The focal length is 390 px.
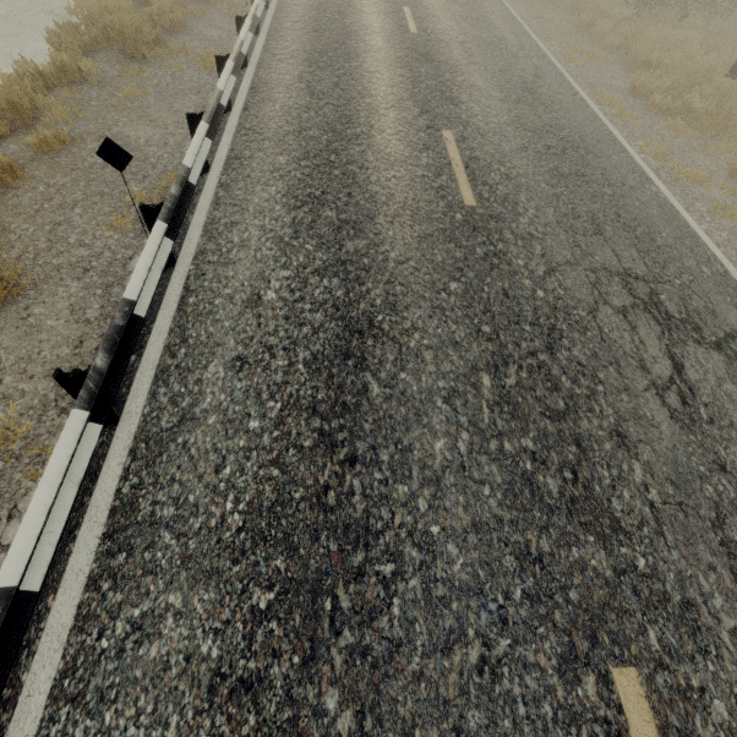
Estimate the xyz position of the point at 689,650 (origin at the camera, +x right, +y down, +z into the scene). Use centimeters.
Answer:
(217, 191, 270)

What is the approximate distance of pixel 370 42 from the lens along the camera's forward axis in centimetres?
903

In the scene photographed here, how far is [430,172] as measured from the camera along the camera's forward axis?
5944 mm

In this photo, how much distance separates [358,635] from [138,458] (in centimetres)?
213

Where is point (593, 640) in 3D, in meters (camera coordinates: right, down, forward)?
(1.50, 1.82, 2.66)

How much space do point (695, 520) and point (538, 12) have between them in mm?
16922

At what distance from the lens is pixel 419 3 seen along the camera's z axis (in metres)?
11.4

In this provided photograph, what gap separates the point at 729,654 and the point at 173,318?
17.2 feet

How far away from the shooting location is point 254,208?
510cm

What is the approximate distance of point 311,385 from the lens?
3613 mm

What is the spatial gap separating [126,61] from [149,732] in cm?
1055

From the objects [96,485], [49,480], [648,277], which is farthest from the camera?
[648,277]

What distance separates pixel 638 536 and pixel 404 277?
128 inches

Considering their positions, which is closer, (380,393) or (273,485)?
(273,485)

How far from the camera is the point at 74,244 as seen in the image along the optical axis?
15.3ft

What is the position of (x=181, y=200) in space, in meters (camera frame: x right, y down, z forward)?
(-2.00, -1.80, 4.15)

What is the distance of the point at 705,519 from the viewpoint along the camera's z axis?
326cm

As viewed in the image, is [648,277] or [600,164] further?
[600,164]

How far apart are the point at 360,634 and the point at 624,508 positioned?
231cm

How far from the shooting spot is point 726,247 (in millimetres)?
6071

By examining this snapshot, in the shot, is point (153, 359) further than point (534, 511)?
Yes

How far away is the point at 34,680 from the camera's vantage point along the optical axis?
7.65 feet

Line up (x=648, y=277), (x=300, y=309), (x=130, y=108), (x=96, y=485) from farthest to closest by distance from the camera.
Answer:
(x=130, y=108) > (x=648, y=277) > (x=300, y=309) > (x=96, y=485)
